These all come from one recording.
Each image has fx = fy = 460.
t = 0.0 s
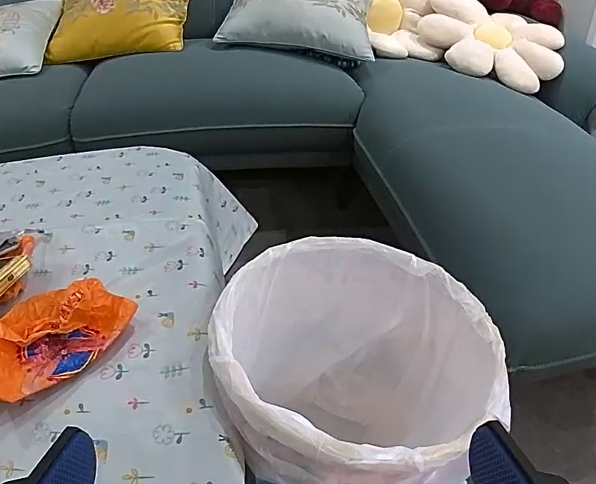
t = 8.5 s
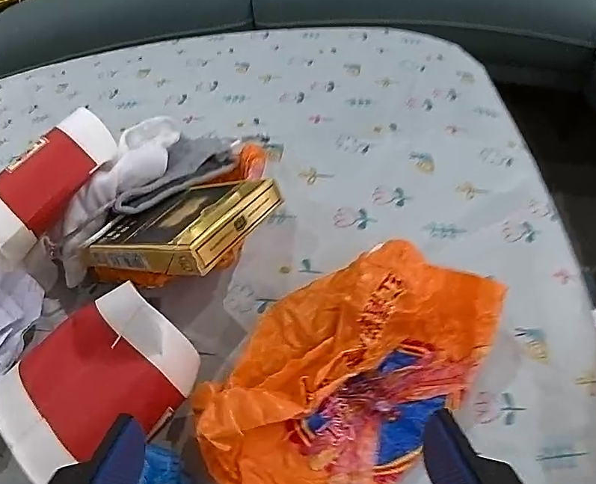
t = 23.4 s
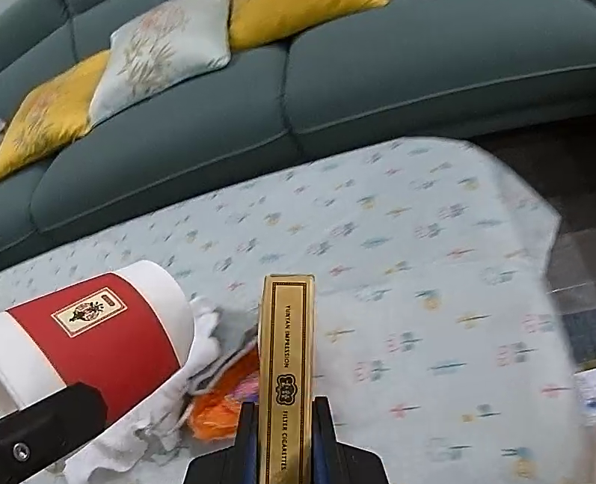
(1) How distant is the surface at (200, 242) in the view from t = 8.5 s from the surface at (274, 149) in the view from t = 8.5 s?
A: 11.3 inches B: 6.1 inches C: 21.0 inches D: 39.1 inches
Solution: B
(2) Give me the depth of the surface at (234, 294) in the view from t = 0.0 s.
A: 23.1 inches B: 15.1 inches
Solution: B
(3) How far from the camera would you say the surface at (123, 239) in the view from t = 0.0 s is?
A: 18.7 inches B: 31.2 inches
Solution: A
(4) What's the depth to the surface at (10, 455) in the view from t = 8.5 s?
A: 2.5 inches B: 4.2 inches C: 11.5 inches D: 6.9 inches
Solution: D
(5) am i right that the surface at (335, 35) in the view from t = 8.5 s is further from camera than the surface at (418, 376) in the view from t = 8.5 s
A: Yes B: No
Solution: A
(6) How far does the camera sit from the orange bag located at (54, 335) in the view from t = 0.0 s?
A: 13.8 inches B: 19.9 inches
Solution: A
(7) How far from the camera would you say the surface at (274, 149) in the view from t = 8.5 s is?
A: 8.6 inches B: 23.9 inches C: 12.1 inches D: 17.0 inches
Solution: C
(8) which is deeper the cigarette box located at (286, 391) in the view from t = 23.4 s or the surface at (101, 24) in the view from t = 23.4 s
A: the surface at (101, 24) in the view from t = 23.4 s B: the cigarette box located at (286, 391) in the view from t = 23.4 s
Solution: A
